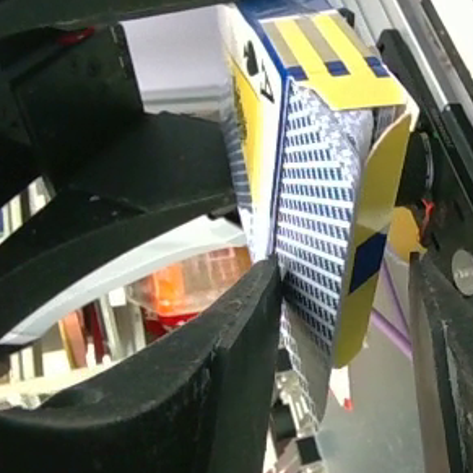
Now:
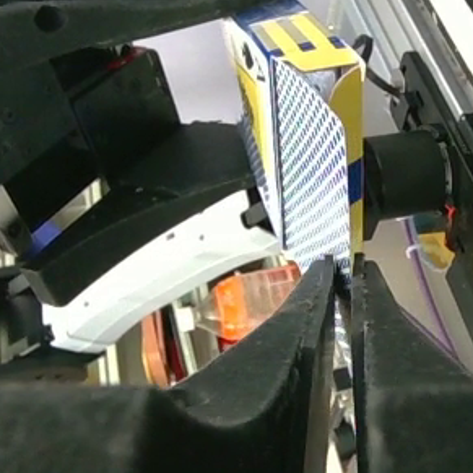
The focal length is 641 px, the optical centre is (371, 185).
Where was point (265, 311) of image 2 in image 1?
[203, 288]
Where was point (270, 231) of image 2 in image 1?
[238, 227]
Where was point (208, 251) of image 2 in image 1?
[163, 239]
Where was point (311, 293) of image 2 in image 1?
on the gripper
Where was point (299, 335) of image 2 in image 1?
on the gripper
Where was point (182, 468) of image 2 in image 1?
on the gripper
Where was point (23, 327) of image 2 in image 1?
out of view
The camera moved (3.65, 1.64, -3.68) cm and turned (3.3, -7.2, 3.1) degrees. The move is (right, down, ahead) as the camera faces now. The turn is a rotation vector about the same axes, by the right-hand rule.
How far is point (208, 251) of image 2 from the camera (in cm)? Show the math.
Match in image 1: (163, 239)
Lens distortion: small
Corrected for the turn = (163, 239) rotated by (-3.3, 7.2, -3.1) degrees = (252, 283)
Parallax in x = 252 - 208 = 44 px
Pixels from centre = 252 - 371 = -119 px
Depth = (focal length * move right - pixels from centre * move ahead) / parallax = (641 * 3.65 - (-119) * (-3.68)) / 44 = (2339.65 - 437.92) / 44 = 1901.73 / 44 = 43.2 cm
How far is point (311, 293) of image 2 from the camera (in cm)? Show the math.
Match in image 1: it moves with the camera, so can't triangulate
Estimated depth ≈ 11.9 cm
